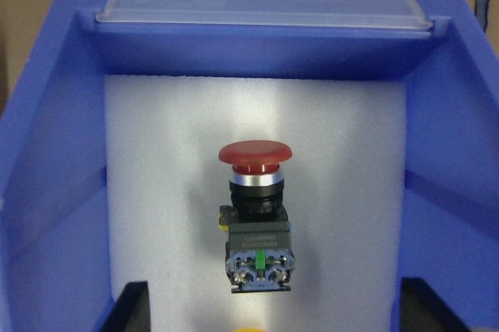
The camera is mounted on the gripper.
Say whether the red-capped button is less than 160 mm from the pincer tips.
Answer: Yes
